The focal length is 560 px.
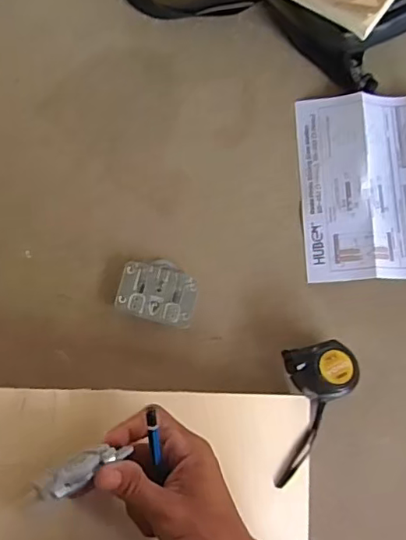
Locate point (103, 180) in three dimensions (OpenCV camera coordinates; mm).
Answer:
(-109, -95, 619)

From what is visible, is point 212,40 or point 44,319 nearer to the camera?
point 44,319

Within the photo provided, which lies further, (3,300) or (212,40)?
(212,40)

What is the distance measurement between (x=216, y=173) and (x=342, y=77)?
181 mm

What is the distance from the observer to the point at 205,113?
64.3 cm

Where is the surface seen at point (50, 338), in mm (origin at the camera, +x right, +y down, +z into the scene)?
(-159, 71, 573)

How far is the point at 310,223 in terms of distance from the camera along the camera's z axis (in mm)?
632

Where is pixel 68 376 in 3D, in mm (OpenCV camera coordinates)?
(-138, 110, 564)

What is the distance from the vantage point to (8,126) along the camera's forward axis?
2.048ft

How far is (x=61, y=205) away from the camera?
0.607 m

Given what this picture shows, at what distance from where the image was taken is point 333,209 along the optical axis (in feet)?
2.067

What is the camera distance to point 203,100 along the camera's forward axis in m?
0.647

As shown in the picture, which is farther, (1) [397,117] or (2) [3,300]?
(1) [397,117]

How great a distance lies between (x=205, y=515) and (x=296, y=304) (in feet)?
0.961

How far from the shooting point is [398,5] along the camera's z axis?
63.5cm

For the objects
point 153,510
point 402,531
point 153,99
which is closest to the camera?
point 153,510

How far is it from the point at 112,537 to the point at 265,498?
0.162 metres

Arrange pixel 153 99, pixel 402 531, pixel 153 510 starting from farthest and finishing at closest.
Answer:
1. pixel 153 99
2. pixel 402 531
3. pixel 153 510

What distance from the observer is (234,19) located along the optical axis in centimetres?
67.0

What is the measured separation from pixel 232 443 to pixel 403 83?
45.4cm

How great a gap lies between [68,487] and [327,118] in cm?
48.9

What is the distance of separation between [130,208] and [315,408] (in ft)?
0.947

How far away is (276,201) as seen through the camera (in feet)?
2.078
